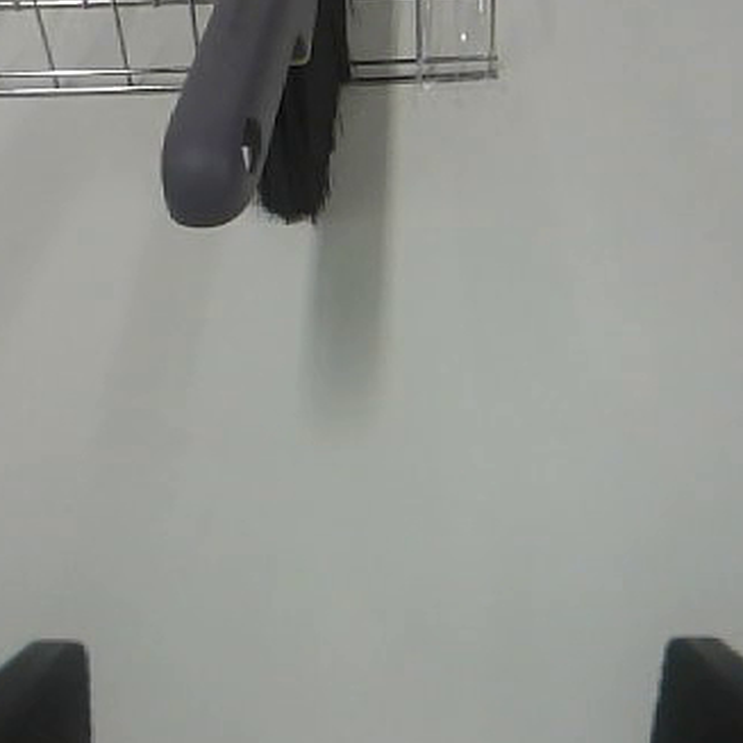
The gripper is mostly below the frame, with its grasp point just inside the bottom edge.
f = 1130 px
(1) How far from the tips of my gripper is the brush handle (mm)? Digits only.
Solution: 302
